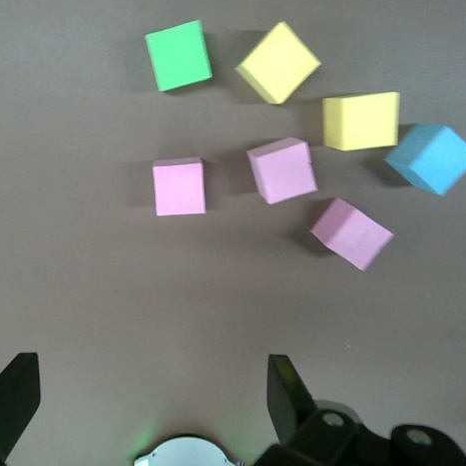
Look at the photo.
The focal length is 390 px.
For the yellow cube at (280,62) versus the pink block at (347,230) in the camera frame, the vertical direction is up.
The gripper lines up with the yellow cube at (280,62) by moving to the right.
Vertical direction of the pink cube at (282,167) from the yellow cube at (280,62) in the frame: down
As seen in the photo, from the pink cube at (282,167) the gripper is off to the left.
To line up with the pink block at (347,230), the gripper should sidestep right.
